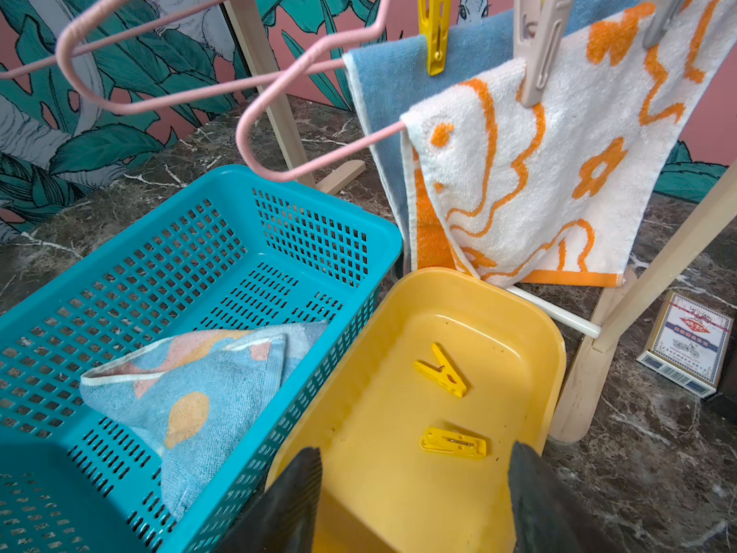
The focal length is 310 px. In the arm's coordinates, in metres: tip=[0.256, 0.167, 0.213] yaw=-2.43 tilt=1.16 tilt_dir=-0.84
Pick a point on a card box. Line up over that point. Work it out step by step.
Card box: pixel (686, 345)
Where the gripper would land: (422, 524)
Error right in the image ~ 0.260 m
Error up in the image ~ 0.131 m
Image right, in the arm's axes = (cos(yaw), sin(yaw)) = (cos(-2.43), sin(-2.43)) = (-0.757, -0.653)
Image up, in the arm's axes = (-sin(yaw), cos(yaw)) = (0.653, -0.757)
Move = error right * image right + error up * image up = 0.260 * (-0.757, -0.653) + 0.131 * (0.653, -0.757) = (-0.111, -0.269) m
New position = tip + move = (0.256, 0.167) + (-0.111, -0.269) = (0.145, -0.102) m
Length of the move = sqrt((-0.111)**2 + (-0.269)**2) = 0.291 m
Already lined up (within 0.02 m)? 0.291 >= 0.02, so no
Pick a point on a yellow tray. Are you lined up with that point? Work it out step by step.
Yellow tray: pixel (389, 406)
Where the gripper would land: (422, 524)
Error right in the image ~ -0.030 m
Error up in the image ~ 0.086 m
Image right, in the arm's axes = (cos(yaw), sin(yaw)) = (cos(-2.43), sin(-2.43)) = (-0.757, -0.653)
Image up, in the arm's axes = (-sin(yaw), cos(yaw)) = (0.653, -0.757)
Move = error right * image right + error up * image up = -0.030 * (-0.757, -0.653) + 0.086 * (0.653, -0.757) = (0.079, -0.046) m
New position = tip + move = (0.256, 0.167) + (0.079, -0.046) = (0.335, 0.121) m
Length of the move = sqrt(0.079**2 + (-0.046)**2) = 0.091 m
Lined up (within 0.02 m)? 0.091 >= 0.02, so no
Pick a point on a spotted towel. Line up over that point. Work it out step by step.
Spotted towel: pixel (212, 382)
Where the gripper would land: (422, 524)
Error right in the image ~ -0.179 m
Error up in the image ~ 0.088 m
Image right, in the arm's axes = (cos(yaw), sin(yaw)) = (cos(-2.43), sin(-2.43)) = (-0.757, -0.653)
Image up, in the arm's axes = (-sin(yaw), cos(yaw)) = (0.653, -0.757)
Move = error right * image right + error up * image up = -0.179 * (-0.757, -0.653) + 0.088 * (0.653, -0.757) = (0.193, 0.050) m
New position = tip + move = (0.256, 0.167) + (0.193, 0.050) = (0.449, 0.217) m
Length of the move = sqrt(0.193**2 + 0.050**2) = 0.199 m
Already lined up (within 0.02 m)? 0.199 >= 0.02, so no
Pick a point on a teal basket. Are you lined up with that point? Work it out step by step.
Teal basket: pixel (307, 198)
Where the gripper would land: (422, 524)
Error right in the image ~ -0.113 m
Error up in the image ~ 0.246 m
Image right, in the arm's axes = (cos(yaw), sin(yaw)) = (cos(-2.43), sin(-2.43)) = (-0.757, -0.653)
Image up, in the arm's axes = (-sin(yaw), cos(yaw)) = (0.653, -0.757)
Move = error right * image right + error up * image up = -0.113 * (-0.757, -0.653) + 0.246 * (0.653, -0.757) = (0.246, -0.112) m
New position = tip + move = (0.256, 0.167) + (0.246, -0.112) = (0.502, 0.055) m
Length of the move = sqrt(0.246**2 + (-0.112)**2) = 0.270 m
Lined up (within 0.02 m)? 0.270 >= 0.02, so no
